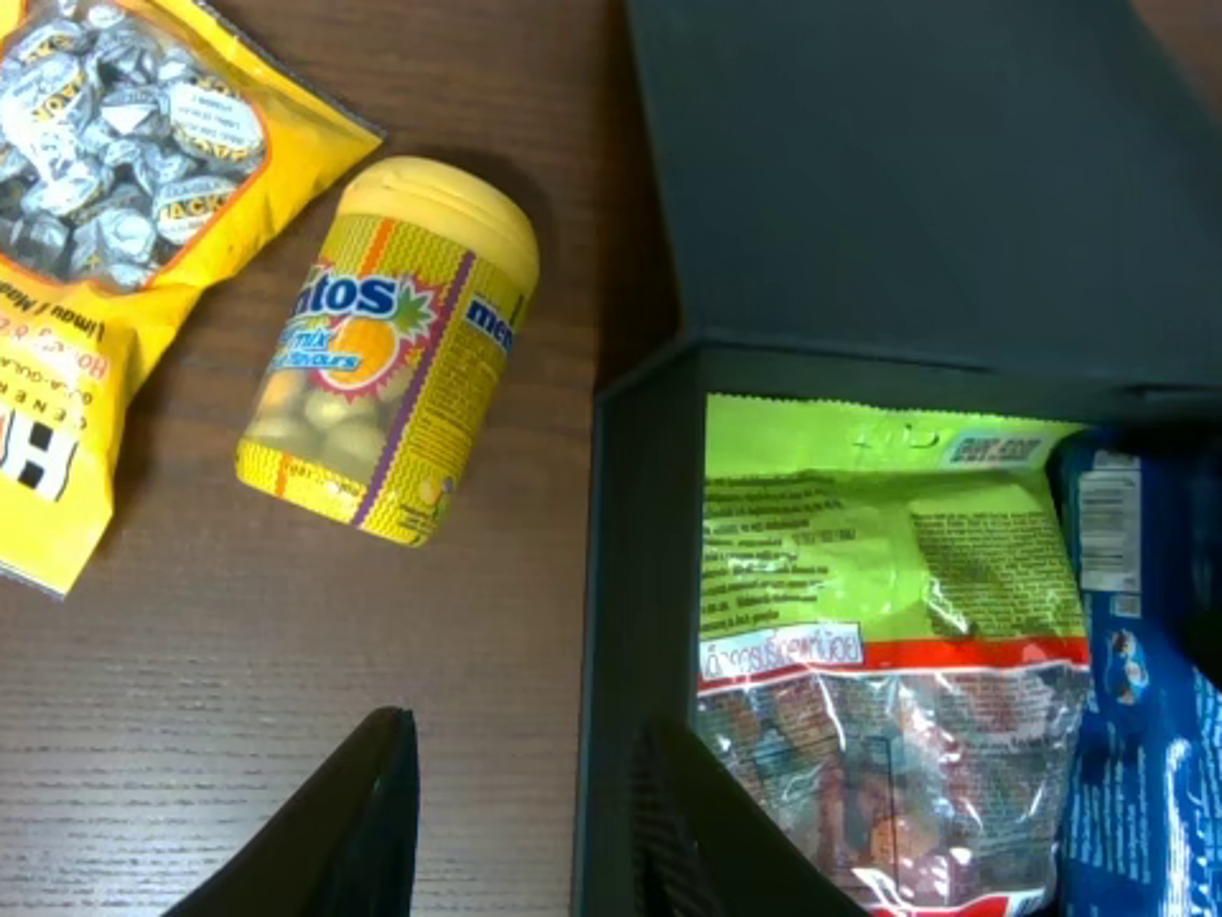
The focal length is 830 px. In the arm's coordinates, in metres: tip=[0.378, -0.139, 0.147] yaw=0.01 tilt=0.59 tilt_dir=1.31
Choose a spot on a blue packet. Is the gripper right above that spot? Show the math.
Blue packet: at (1154, 836)
Where the gripper would land: (419, 628)
Gap right in the image ~ 0.202 m
Gap up in the image ~ -0.054 m
Image right, in the arm's axes = (cos(yaw), sin(yaw)) = (cos(0.01), sin(0.01)) = (1.000, 0.010)
Image up, in the arm's axes = (-sin(yaw), cos(yaw)) = (-0.010, 1.000)
Move = gap right * image right + gap up * image up = 0.202 * (1.000, 0.010) + (-0.054) * (-0.010, 1.000) = (0.203, -0.052) m
Target = tip + move = (0.378, -0.139) + (0.203, -0.052) = (0.581, -0.191) m
Distance to move = sqrt(0.203**2 + (-0.052)**2) = 0.210 m
Lined up (within 0.02 m)? 0.210 >= 0.02, so no
